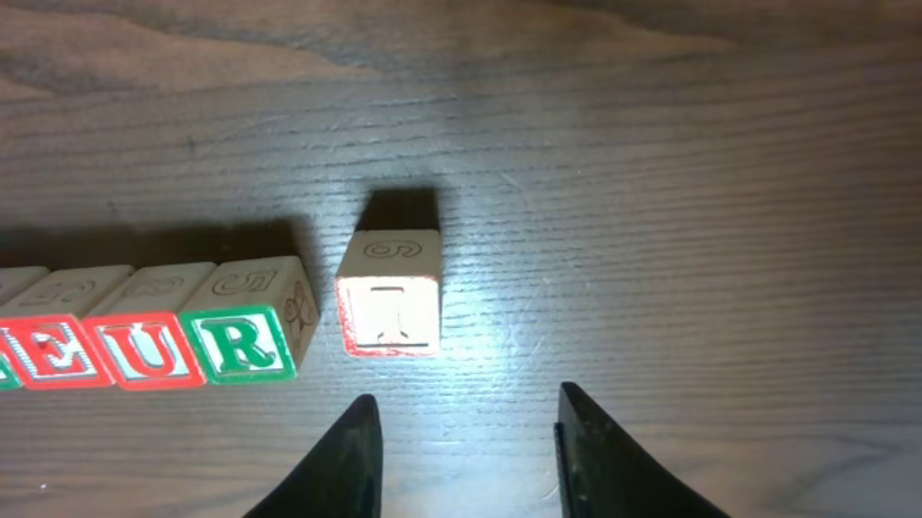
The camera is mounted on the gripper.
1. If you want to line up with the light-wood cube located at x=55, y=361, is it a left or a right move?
Easy: left.
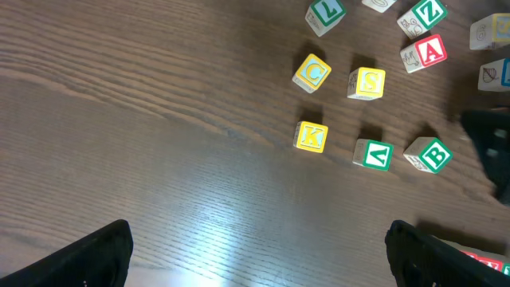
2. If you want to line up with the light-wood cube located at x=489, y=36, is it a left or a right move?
Easy: right.
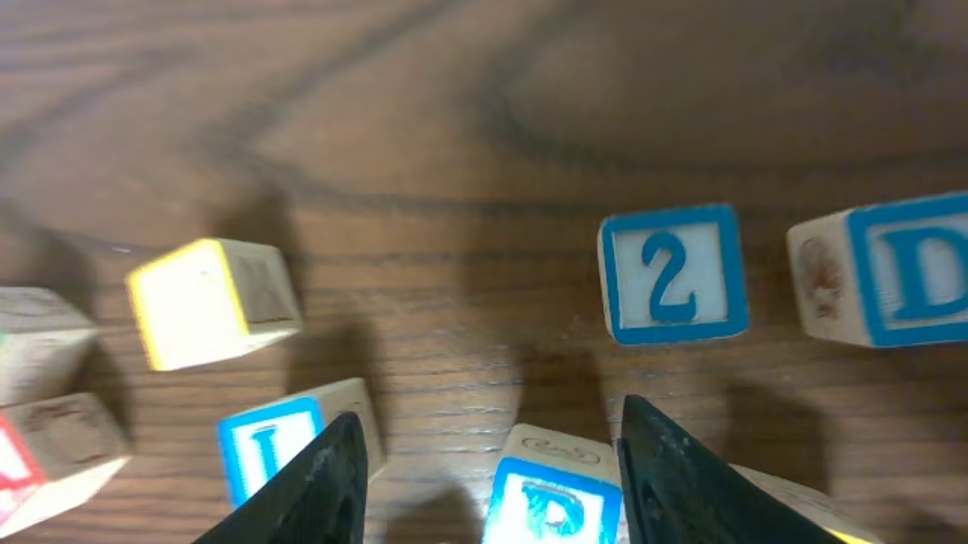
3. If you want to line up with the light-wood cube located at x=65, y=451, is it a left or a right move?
Easy: left.
